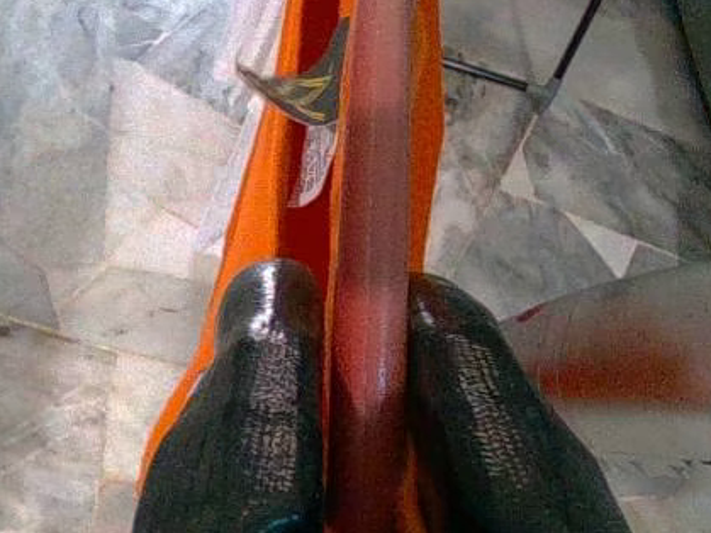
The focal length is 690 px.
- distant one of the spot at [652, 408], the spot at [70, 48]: spot at [70, 48]
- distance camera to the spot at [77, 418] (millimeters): 768
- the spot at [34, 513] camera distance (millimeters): 706
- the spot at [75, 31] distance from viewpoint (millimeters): 1057
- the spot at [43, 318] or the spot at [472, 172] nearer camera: spot at [43, 318]
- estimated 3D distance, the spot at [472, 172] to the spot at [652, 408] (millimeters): 896
